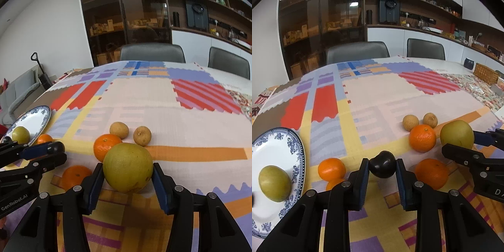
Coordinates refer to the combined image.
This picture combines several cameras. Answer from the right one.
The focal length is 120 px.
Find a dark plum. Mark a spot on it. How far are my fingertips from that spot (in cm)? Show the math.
Where the fingertips would meet: pixel (382, 163), depth ≈ 13.1 cm
Dark plum: pixel (383, 167), depth ≈ 10.9 cm
Forward = object depth - fingertip depth = 10.9 - 13.1 = -2.2 cm
Right of the fingertips ≈ 0.1 cm
Down from the fingertips ≈ -0.1 cm
Distance = √(forward² + right² + down²) = √((-2.2)² + 0.1² + (-0.1)²) = 2.2 cm
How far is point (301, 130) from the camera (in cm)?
19.7
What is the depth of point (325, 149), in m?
0.169
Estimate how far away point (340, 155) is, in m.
0.163
